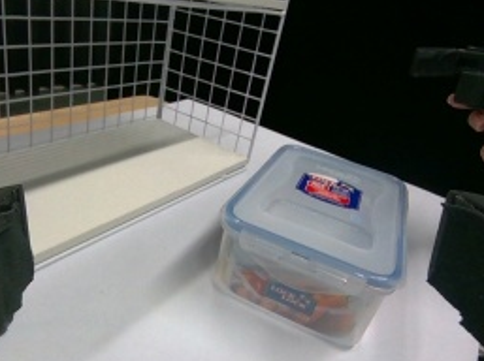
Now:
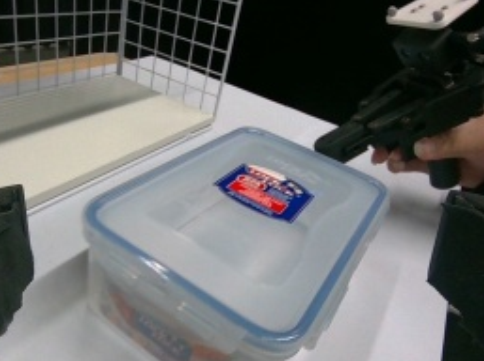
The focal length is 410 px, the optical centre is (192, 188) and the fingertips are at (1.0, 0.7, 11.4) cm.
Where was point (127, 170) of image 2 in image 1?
[169, 208]
